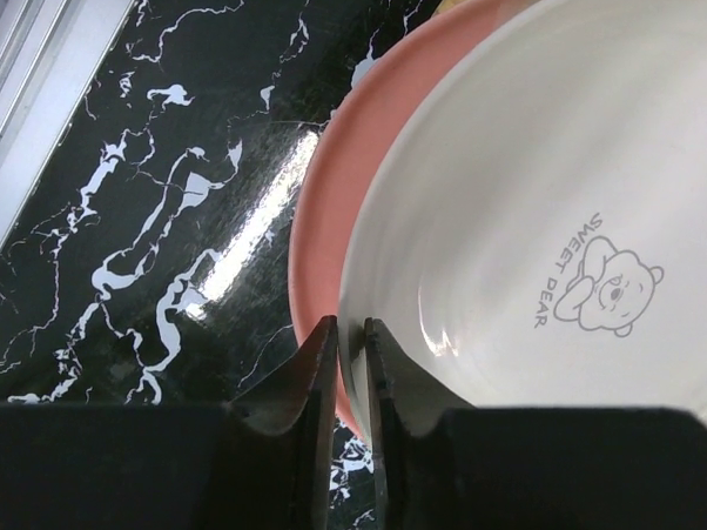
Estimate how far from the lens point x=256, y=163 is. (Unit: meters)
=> Approx. 0.239 meters.
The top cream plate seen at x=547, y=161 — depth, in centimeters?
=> Approx. 15.7 centimeters.
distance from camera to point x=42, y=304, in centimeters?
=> Approx. 26.9 centimeters.
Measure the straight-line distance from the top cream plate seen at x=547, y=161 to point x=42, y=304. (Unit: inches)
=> Approx. 11.0 inches.
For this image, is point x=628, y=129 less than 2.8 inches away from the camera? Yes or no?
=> No.
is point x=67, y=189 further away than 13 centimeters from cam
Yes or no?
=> Yes.
